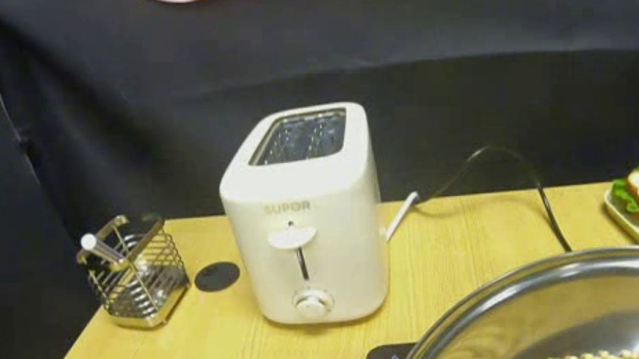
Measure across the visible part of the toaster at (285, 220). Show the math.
Physical size ≈ 11.2 cm
Edges: (233, 229), (379, 205)
Size in the image = √((379 - 233)² + (229 - 205)²) = 148 px
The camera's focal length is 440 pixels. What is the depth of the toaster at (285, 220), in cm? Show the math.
Depth = focal length × physical size / size in the image = 440 × 11.2 / 148 = 33.3 cm
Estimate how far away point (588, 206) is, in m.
0.47
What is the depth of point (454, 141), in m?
0.58
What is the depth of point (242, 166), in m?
0.36
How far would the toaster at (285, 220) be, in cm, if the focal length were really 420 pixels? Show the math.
Depth = focal length × physical size / size in the image = 420 × 11.2 / 148 = 31.8 cm
